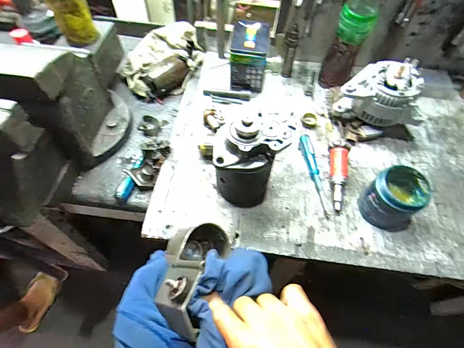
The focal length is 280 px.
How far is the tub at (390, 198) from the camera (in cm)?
53.0
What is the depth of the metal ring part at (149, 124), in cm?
70.4
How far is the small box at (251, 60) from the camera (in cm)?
71.6
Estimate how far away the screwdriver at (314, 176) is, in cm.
60.2
